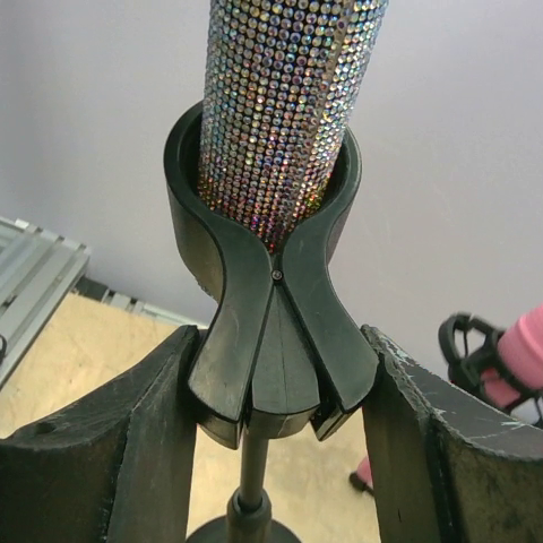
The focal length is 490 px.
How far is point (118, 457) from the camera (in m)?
0.073
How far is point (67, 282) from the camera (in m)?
0.602
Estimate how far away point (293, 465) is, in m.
0.528
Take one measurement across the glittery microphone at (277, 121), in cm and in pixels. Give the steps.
Actual size ~ 3.4 cm
Edge pixels: (204, 115), (345, 127)
Apparent size = sqrt((345 - 204)**2 + (127 - 115)**2) = 142 px
